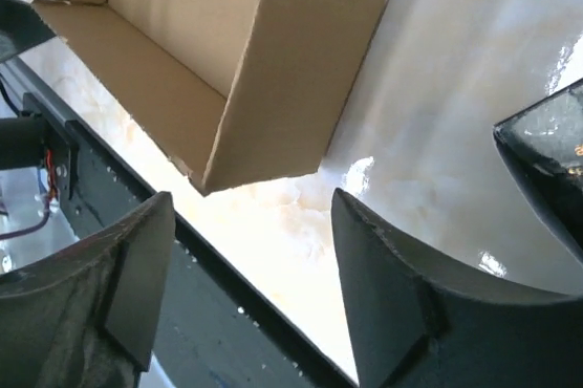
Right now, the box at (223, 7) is 12.7 cm from the gripper tips.
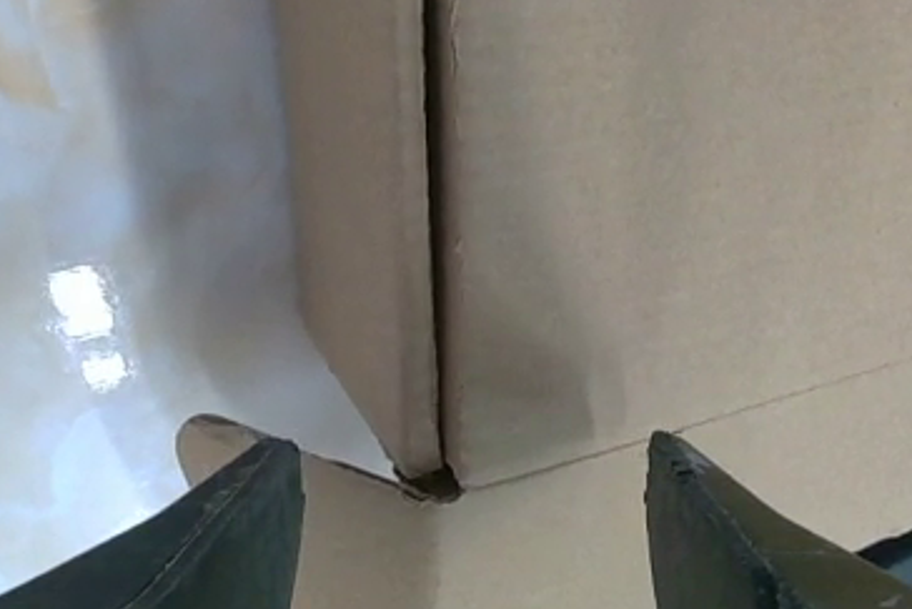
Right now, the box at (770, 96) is 7.1 cm from the gripper tips.
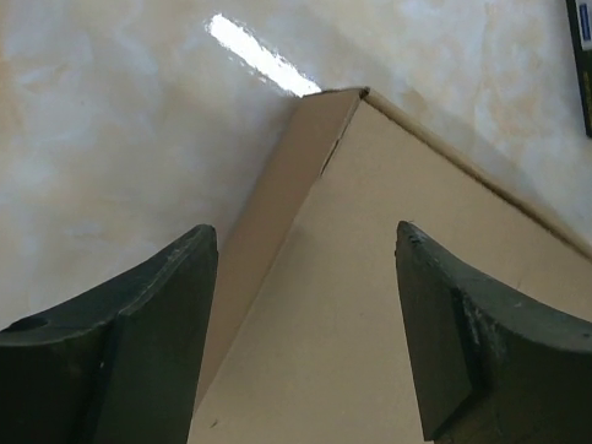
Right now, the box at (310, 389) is 7.7 cm from the gripper tips.
